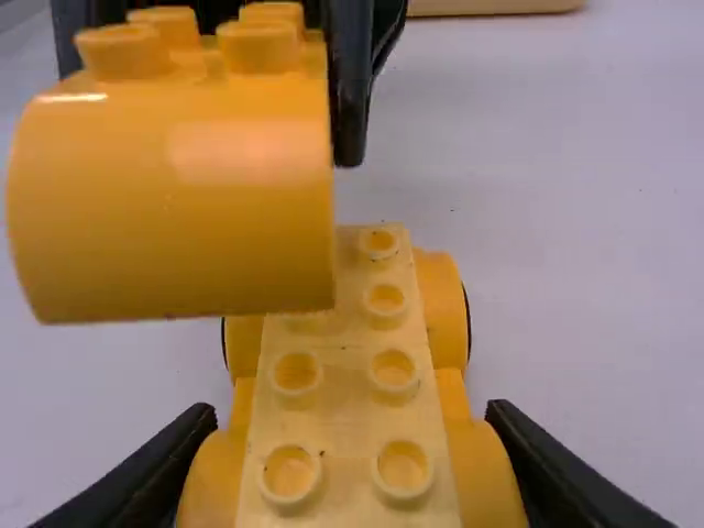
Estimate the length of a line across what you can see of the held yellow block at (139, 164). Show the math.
True size ~ 3.2 cm
Edges: (8, 171), (331, 154)
Size in the image = sqrt((331 - 8)**2 + (171 - 154)**2) = 323 px
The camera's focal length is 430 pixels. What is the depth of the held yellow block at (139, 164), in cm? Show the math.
Distance = focal length * true size / size in the image = 430 * 3.2 / 323 = 4.3 cm
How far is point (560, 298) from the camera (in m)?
0.139
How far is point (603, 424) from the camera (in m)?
0.109
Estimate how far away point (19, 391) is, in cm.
12.2
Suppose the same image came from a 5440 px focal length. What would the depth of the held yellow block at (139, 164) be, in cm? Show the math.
Distance = focal length * true size / size in the image = 5440 * 3.2 / 323 = 53.9 cm
